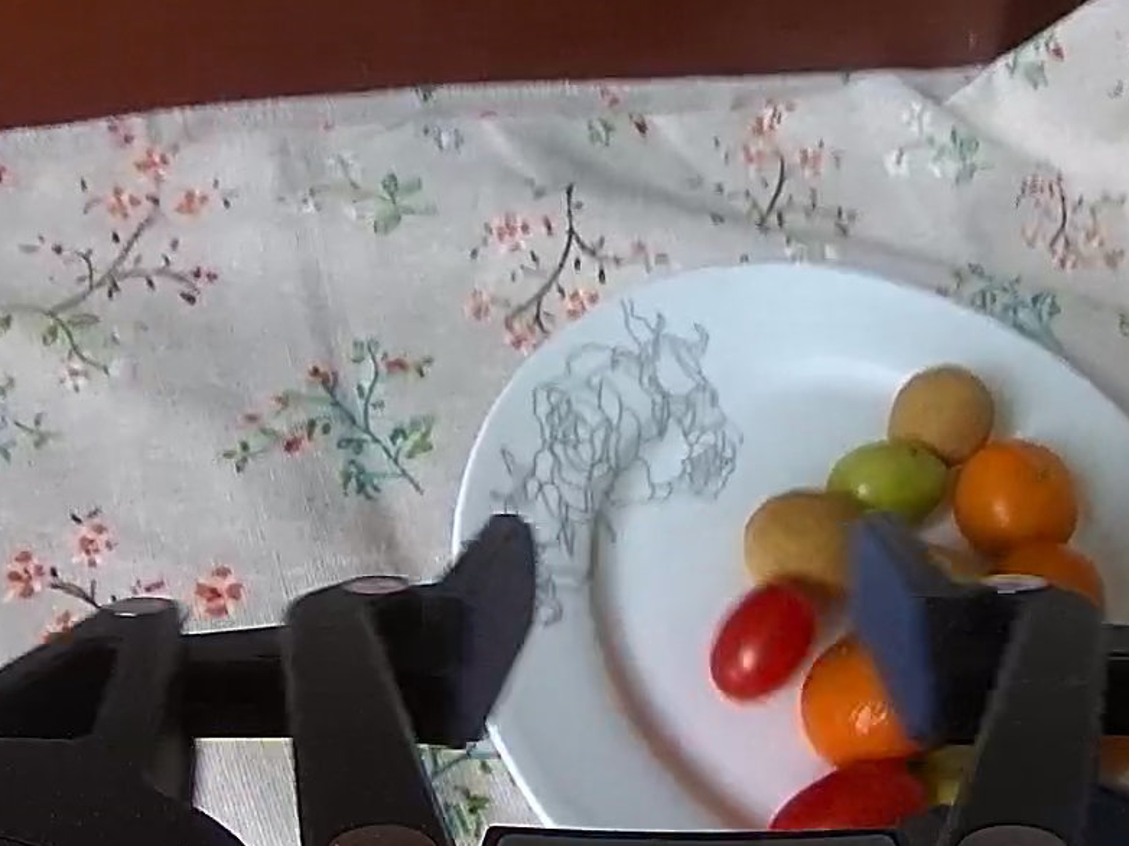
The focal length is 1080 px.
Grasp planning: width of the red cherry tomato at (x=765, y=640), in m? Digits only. 0.019
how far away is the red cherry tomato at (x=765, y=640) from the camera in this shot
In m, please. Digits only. 0.216
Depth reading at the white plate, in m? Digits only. 0.277
